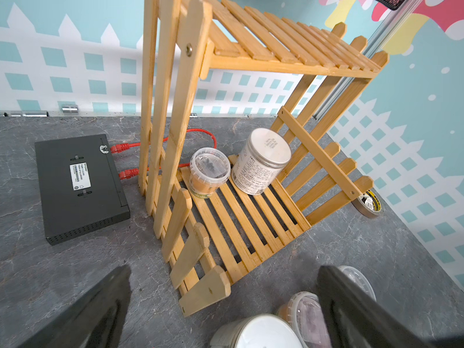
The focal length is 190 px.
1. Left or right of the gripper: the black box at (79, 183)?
left
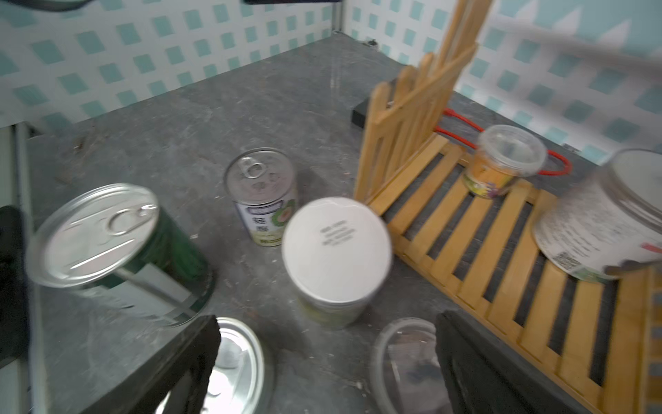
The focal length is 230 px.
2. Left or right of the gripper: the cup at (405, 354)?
right
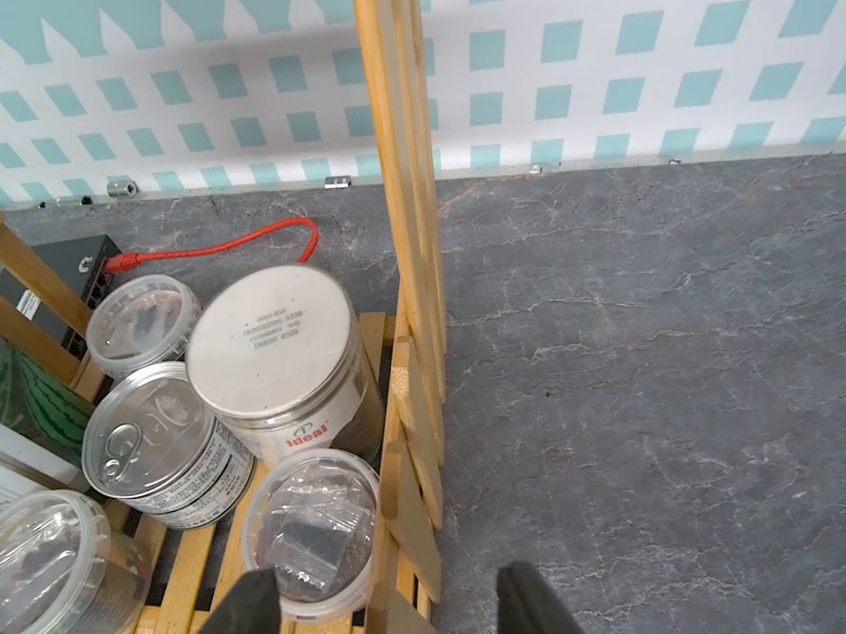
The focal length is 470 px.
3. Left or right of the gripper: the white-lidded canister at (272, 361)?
left
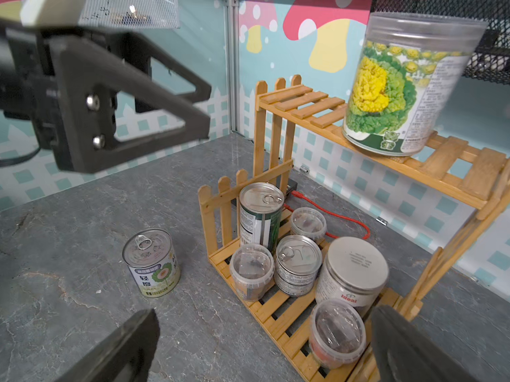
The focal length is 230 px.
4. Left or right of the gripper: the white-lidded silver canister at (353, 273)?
right
